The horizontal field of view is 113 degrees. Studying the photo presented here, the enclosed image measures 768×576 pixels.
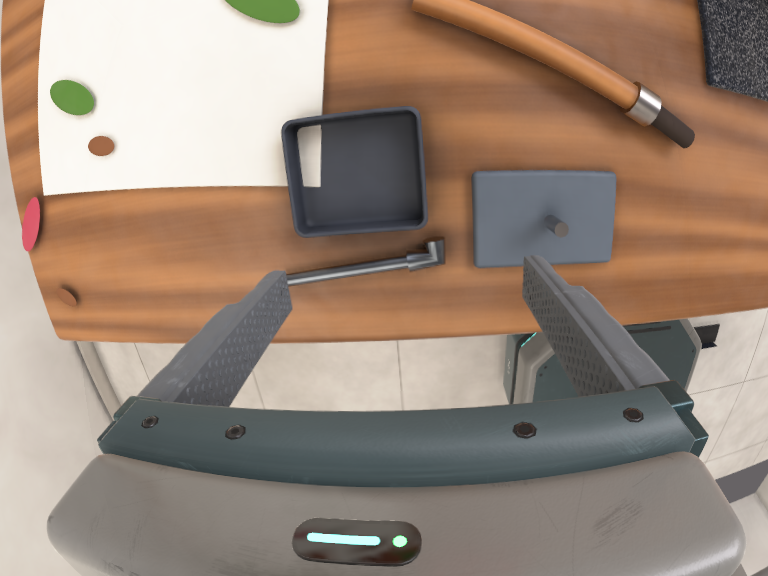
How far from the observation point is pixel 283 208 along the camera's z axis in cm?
27.4

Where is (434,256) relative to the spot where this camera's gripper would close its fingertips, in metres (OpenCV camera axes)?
(0.024, -0.019, 0.055)

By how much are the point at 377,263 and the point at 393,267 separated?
1.2 centimetres

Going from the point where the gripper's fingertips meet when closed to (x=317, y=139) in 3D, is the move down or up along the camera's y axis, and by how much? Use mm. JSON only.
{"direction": "up", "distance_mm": 99}

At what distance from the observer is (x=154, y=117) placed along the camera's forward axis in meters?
0.247

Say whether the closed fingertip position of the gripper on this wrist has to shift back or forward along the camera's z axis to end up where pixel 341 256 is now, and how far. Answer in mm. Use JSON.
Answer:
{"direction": "forward", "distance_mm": 77}

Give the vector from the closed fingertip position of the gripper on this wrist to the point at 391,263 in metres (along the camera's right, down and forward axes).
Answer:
(-0.006, -0.015, 0.064)

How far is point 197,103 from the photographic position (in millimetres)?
243

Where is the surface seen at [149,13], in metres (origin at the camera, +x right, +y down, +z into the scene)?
(-0.185, -0.217, 0.213)

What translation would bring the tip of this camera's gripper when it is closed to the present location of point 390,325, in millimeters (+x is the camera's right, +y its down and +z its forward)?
(-6, 32, 96)

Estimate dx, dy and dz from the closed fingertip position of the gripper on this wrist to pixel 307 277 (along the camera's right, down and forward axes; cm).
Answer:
(-6.7, -0.5, 7.5)

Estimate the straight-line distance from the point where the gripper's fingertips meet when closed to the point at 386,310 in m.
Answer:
0.094

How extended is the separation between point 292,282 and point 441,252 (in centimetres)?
11.2

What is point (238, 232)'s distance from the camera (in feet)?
0.932

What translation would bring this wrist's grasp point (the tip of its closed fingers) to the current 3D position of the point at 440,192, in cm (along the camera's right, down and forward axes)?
(2.8, -6.4, 5.4)

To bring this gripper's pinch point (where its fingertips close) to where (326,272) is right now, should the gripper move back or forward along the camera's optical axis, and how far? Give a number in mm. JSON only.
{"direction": "forward", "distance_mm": 72}

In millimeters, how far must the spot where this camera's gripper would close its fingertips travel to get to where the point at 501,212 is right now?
98

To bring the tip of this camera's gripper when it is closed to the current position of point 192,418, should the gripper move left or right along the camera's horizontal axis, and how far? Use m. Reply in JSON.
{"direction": "left", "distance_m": 0.055}

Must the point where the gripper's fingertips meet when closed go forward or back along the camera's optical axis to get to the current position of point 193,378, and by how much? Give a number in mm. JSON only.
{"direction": "back", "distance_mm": 93}
